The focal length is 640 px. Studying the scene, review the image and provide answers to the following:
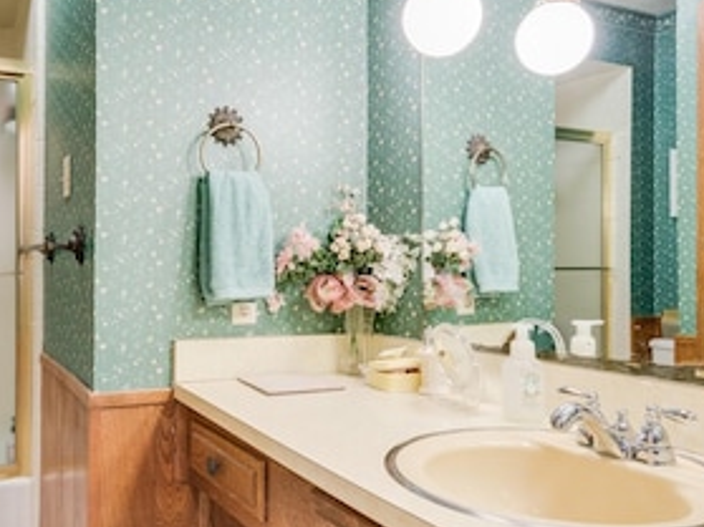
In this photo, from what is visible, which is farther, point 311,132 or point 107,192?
point 311,132

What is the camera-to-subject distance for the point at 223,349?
5.51 ft

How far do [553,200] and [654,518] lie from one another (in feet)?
2.36

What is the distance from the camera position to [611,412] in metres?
1.33

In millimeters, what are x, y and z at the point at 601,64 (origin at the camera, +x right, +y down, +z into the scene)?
(498, -413, 1418)

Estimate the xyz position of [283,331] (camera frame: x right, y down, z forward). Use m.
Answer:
(-0.21, 0.19, 1.79)

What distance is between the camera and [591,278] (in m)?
1.45

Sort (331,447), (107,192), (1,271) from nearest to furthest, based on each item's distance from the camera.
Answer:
(331,447), (107,192), (1,271)

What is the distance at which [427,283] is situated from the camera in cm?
170

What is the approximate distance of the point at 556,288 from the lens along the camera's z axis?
1.53 meters

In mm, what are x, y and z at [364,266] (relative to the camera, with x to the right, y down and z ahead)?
(17, 7, 1776)

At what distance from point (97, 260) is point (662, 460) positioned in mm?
1226

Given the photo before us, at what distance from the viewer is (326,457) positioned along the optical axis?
1060 mm

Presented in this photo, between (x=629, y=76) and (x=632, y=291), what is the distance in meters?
0.42

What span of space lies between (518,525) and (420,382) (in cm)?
83

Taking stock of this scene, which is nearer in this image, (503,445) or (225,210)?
(503,445)

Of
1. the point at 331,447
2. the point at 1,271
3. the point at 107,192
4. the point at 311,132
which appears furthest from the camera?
the point at 1,271

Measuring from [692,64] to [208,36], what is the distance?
1082 mm

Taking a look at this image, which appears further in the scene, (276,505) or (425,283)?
(425,283)

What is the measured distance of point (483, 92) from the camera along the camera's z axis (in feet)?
5.59

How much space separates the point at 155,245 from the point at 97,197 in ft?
0.62

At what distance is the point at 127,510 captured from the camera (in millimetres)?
1538

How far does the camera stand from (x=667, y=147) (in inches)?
50.4
